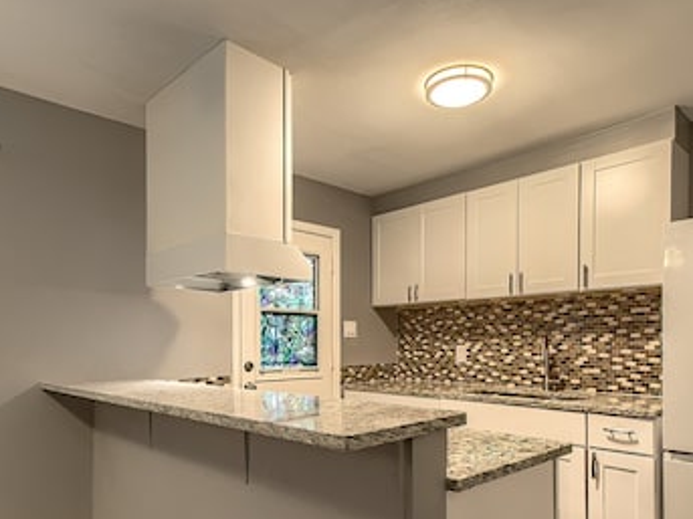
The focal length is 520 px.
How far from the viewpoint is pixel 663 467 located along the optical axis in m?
2.29

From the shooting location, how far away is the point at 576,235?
10.1 feet

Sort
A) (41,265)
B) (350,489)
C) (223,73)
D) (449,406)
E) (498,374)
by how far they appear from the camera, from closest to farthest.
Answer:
(350,489) → (223,73) → (41,265) → (449,406) → (498,374)

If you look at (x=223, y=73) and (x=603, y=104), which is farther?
(x=603, y=104)

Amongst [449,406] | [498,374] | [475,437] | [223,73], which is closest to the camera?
[475,437]

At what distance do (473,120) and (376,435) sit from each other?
7.66ft

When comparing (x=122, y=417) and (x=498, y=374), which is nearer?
(x=122, y=417)

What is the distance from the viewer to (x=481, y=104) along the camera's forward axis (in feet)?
9.21

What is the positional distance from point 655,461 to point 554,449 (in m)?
1.27

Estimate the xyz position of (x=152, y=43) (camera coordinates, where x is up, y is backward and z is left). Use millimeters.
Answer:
(855, -2271, 784)

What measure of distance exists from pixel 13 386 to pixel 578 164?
324 centimetres

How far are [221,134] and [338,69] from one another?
0.64 metres

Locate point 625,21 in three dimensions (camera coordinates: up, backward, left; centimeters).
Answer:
(88, -211, -106)

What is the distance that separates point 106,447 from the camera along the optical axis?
2556 millimetres

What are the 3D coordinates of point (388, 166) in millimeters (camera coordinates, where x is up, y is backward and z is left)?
(614, -3733, -295)

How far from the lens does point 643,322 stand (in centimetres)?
306

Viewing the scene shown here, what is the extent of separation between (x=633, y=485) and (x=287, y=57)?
8.38ft

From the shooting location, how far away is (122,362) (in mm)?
2866

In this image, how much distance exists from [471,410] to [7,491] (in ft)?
8.15

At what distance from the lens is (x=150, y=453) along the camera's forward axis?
2.18 m

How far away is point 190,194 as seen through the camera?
231 cm

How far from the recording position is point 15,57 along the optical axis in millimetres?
2398

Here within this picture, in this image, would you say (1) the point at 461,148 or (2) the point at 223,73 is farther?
(1) the point at 461,148
